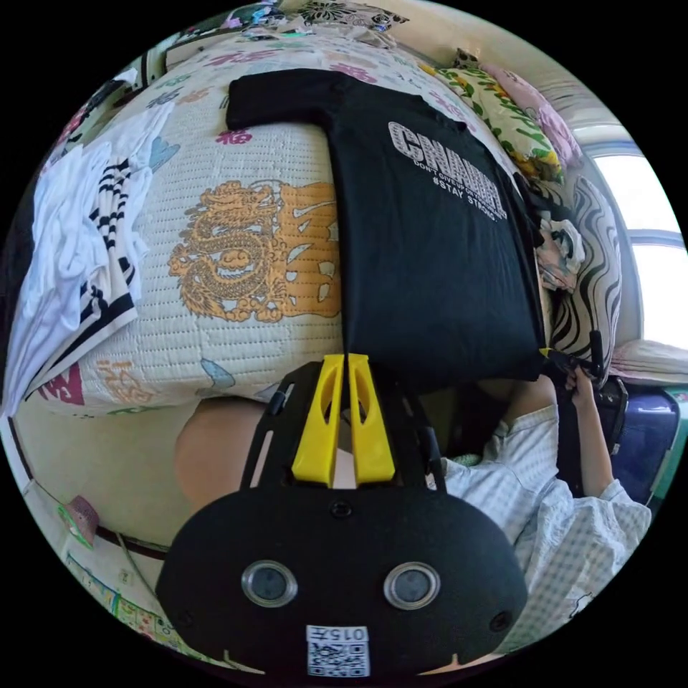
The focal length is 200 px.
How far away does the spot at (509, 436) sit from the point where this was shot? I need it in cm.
37.1 centimetres.
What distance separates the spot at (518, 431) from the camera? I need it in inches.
14.5 inches.
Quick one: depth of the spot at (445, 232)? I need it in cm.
28.7 centimetres.
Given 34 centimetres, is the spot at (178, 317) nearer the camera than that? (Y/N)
Y.
